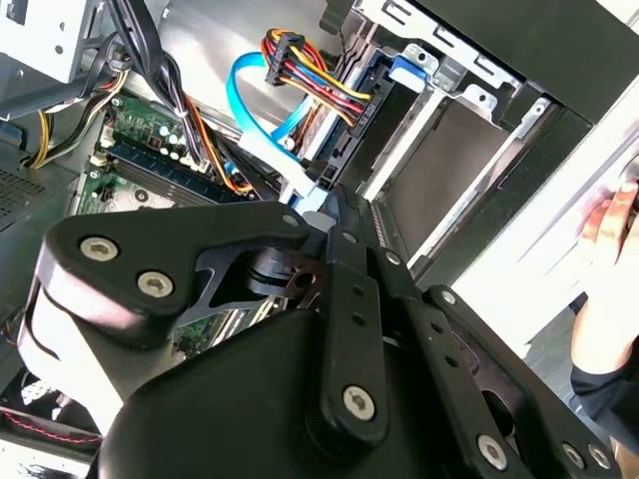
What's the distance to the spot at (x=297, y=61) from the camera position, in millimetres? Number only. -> 182
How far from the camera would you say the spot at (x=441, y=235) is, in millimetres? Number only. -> 213
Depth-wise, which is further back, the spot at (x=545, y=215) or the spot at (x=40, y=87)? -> spot at (x=545, y=215)
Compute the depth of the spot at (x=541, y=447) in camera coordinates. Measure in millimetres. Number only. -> 81
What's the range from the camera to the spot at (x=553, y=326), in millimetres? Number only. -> 1592
